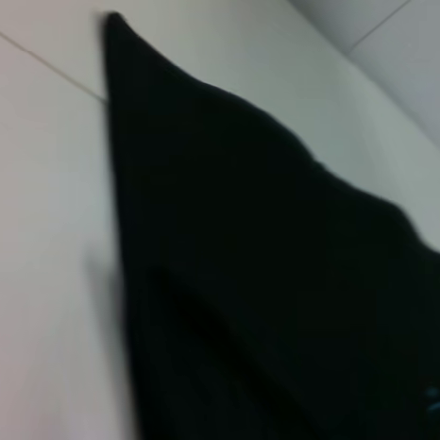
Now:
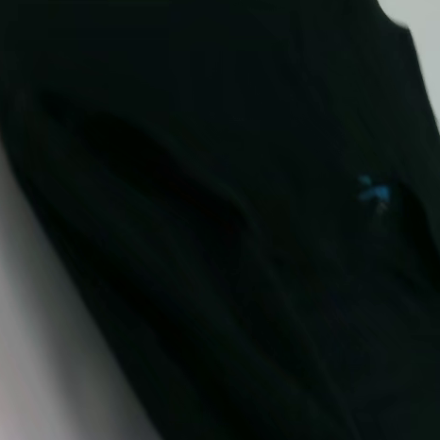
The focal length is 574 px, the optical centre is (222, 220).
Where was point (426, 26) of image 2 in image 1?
out of view
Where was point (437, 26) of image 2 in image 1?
out of view
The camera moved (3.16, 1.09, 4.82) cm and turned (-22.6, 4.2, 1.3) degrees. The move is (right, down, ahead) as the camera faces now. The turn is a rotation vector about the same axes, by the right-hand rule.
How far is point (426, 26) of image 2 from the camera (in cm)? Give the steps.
In image 1: out of view, so can't triangulate
Depth by eye ≈ 71.6 cm
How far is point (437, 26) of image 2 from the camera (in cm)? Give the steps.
In image 1: out of view, so can't triangulate
Depth by eye ≈ 76.0 cm
